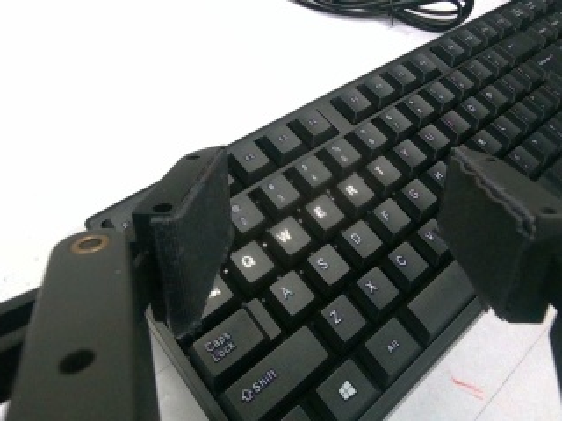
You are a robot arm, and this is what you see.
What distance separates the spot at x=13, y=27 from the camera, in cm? approximately 23.0 centimetres
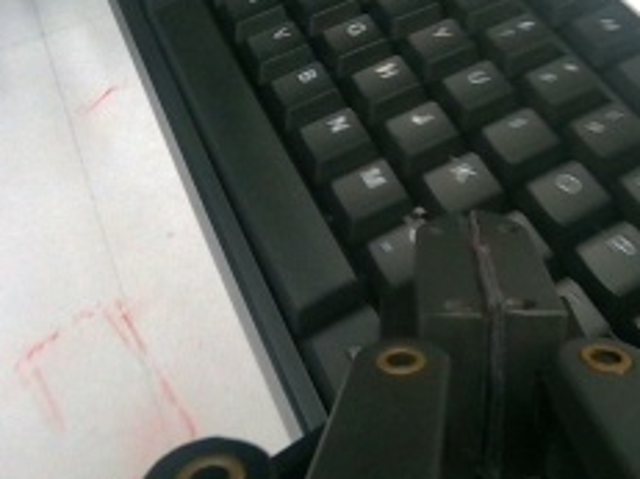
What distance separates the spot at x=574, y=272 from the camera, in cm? approximately 12.1 centimetres
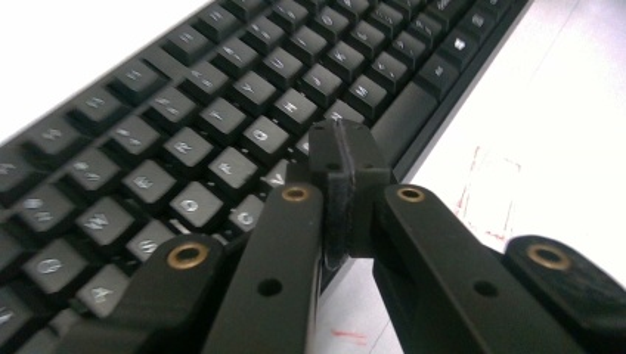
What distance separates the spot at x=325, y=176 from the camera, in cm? approximately 8.5 centimetres
